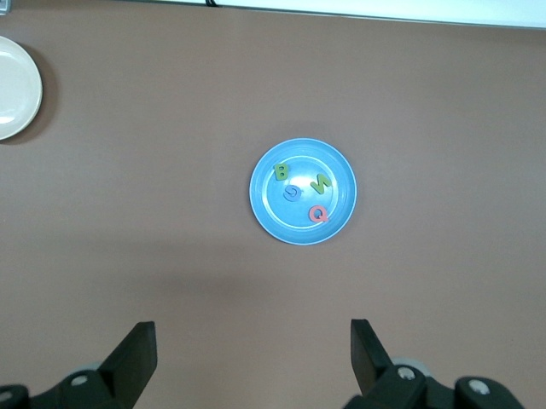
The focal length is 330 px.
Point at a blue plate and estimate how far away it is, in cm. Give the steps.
Position in the image: (302, 181)
Edge pixels: (265, 229), (340, 153)
Span in the image = sqrt((340 - 265)^2 + (229 - 153)^2) = 107 px
True span: about 19.8 cm
Depth = focal length * true span / span in the image = 330 * 19.8 / 107 = 61.1 cm
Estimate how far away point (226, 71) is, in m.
0.63
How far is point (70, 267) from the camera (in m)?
0.64
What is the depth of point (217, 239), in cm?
63.4
